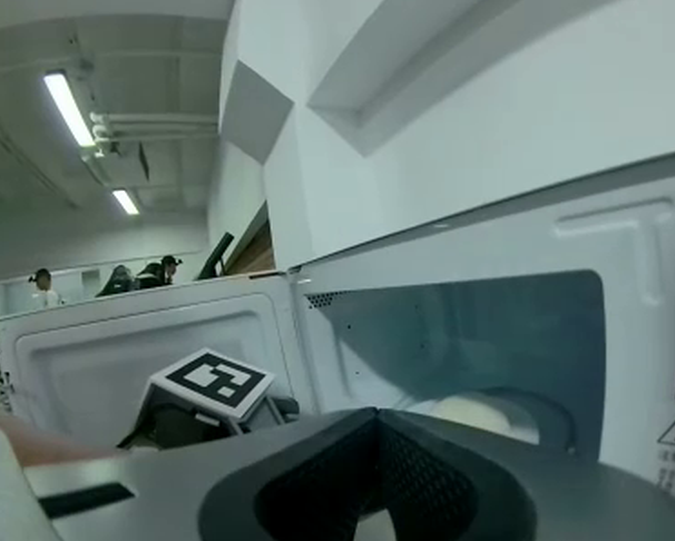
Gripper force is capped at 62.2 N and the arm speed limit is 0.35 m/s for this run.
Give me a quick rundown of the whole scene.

A dark gripper is in the foreground, facing an open white microwave with a pale round item inside. A block with a black-and-white square marker sits in front of the open door. Behind it, a few people are visible in a room with ceiling lights and pipes.

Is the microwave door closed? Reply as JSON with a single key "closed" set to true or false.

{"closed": false}

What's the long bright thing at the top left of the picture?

A ceiling light

hey which is further back, the spot at pixel (x=612, y=405) or the point at (x=481, y=416)

The point at (x=481, y=416).

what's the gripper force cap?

62.2 N

